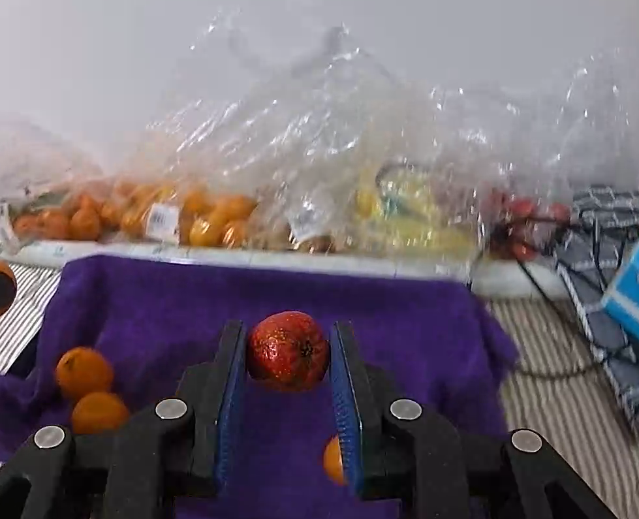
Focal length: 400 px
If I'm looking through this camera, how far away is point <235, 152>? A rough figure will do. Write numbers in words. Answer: forty centimetres
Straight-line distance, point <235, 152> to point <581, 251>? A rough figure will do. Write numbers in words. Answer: thirty-six centimetres
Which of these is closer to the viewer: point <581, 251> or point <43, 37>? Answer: point <581, 251>
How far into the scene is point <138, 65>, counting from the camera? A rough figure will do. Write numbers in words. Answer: forty centimetres
